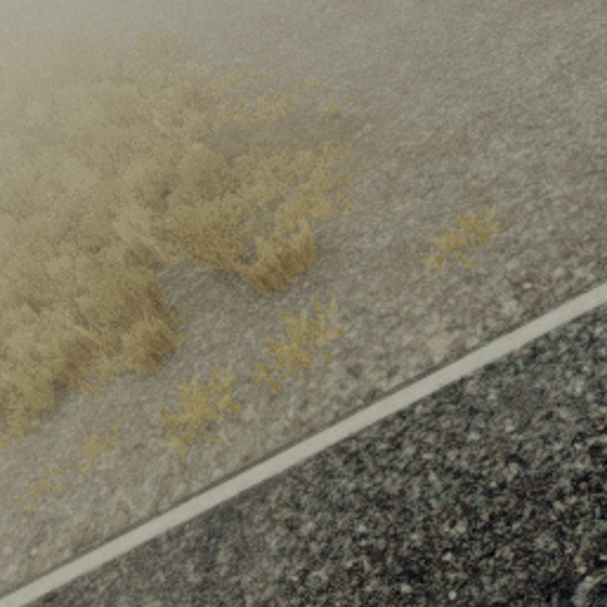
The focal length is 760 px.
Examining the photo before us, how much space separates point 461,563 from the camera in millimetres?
3450

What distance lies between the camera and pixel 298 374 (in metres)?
5.41

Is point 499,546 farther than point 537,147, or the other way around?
point 537,147

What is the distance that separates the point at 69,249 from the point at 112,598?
499 centimetres

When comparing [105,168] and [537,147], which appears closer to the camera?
[537,147]

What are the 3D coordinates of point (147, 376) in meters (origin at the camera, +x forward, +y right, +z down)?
(6.58, -1.27, 0.65)

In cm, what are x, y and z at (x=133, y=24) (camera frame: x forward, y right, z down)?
(1724, -341, -575)

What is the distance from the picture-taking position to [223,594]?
4129mm

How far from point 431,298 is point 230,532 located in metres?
2.15

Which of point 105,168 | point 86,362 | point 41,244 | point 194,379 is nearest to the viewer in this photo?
point 194,379

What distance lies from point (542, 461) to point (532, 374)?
64cm

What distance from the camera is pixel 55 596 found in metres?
4.90

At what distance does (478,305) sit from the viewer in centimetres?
505

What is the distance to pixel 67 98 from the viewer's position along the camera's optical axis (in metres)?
13.1

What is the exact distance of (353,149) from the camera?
8108 mm

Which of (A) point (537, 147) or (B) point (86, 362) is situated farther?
(B) point (86, 362)

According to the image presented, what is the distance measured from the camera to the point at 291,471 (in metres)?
4.61

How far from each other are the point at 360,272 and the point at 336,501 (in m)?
2.34

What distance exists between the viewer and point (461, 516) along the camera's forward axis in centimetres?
366

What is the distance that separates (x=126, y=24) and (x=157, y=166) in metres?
9.48

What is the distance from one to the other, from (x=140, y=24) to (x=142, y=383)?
40.9 ft

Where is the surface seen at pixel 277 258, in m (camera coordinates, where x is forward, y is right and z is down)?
(6.32, -0.17, -0.34)

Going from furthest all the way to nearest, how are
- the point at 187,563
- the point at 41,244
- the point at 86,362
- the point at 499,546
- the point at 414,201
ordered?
the point at 41,244 → the point at 86,362 → the point at 414,201 → the point at 187,563 → the point at 499,546
